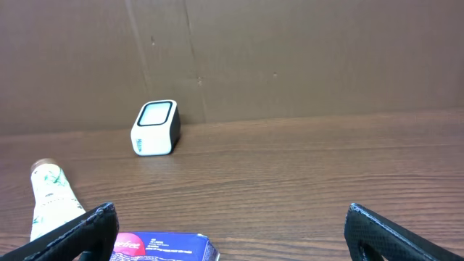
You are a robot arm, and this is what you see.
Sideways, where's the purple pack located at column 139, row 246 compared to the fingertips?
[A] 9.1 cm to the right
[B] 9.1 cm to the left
B
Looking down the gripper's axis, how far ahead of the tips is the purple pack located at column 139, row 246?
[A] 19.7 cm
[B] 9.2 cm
B
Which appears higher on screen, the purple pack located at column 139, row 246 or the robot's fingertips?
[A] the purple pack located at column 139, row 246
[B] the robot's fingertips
B
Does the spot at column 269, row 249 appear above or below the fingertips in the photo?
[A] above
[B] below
B
